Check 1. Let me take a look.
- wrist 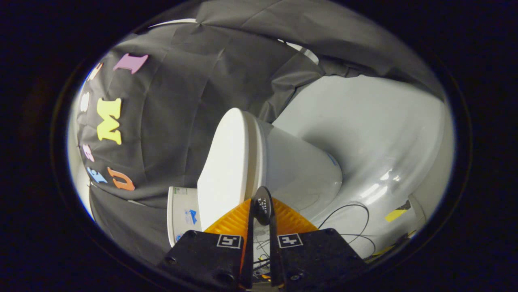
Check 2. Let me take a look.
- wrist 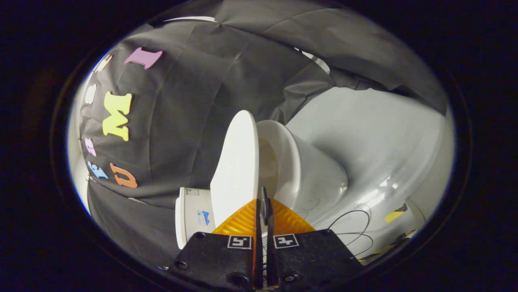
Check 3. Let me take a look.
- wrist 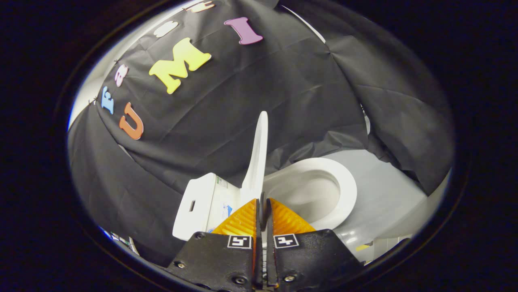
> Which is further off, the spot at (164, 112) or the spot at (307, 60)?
The spot at (164, 112).
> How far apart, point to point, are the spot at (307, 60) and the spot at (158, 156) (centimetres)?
151.5 centimeters.
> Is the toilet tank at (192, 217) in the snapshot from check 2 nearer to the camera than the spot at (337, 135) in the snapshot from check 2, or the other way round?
The toilet tank at (192, 217) in the snapshot from check 2.
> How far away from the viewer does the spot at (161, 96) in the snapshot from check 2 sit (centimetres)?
59.2 centimeters.
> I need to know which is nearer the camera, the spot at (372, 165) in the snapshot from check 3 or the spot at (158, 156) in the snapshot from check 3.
The spot at (372, 165) in the snapshot from check 3.
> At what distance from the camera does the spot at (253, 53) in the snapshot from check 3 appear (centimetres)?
60.5 centimeters.
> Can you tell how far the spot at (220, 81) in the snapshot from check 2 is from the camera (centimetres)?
72.4 centimeters.
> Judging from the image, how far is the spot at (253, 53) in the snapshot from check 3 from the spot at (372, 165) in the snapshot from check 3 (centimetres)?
113.8 centimeters.
